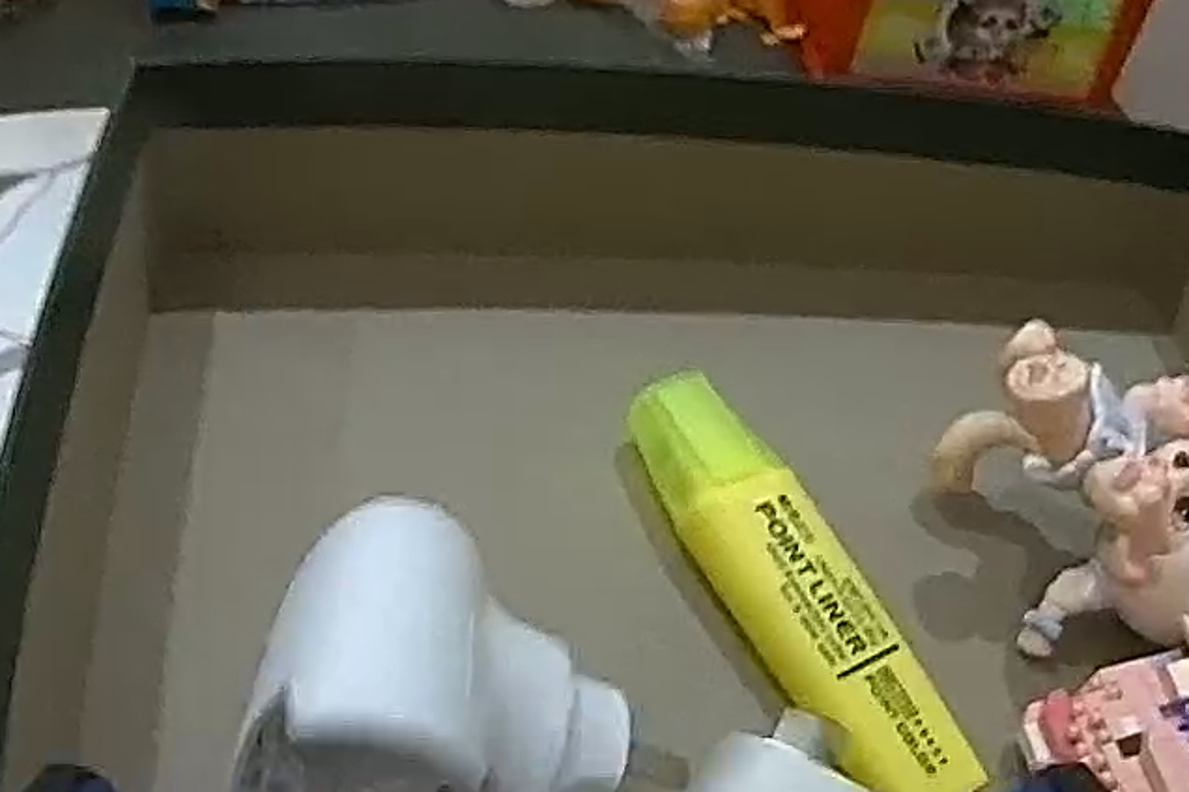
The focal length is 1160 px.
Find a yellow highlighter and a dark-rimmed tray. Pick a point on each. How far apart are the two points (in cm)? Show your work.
Yellow highlighter: at (801, 600), depth ≈ 20.6 cm
Dark-rimmed tray: at (6, 535), depth ≈ 15.7 cm
Difference across the image ≈ 12.6 cm
Depth difference = 20.6 - 15.7 = 4.9 cm
Total distance = √(difference across the image² + depth difference²) = √(12.6² + 4.9²) = 13.5 cm
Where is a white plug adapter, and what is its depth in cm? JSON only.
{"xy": [399, 721], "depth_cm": 14.7}
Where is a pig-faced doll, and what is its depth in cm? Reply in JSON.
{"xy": [1137, 507], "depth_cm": 19.8}
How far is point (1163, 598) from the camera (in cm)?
19.8
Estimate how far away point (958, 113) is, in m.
0.256
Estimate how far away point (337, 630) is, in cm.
15.3
